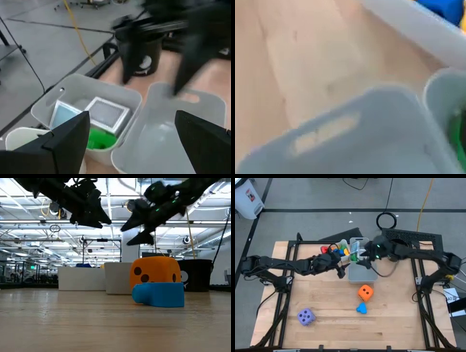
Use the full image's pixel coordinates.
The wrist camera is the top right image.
The spot at pixel (432, 80) and the spot at pixel (419, 50): distance? Give it in centimeters.
11 cm
which one is more distant the spot at pixel (427, 8) or the spot at pixel (419, 50)
The spot at pixel (419, 50)
how far away is the spot at pixel (300, 117) from the camera in this shot
Give it in centimeters.
33 cm
If I drew a straight line from the spot at pixel (351, 15) to the spot at pixel (427, 8), how long would it be? Give it in centimeters.
13 cm
What's the as-the-crow-flies distance from the spot at pixel (300, 117) to the spot at pixel (440, 103)? Give it in centimeters.
15 cm
distance from camera to the spot at pixel (440, 103)? Give it in centimeters.
23 cm
How far away from the viewer does the spot at pixel (351, 15) sit? Give it in centimeters.
37 cm
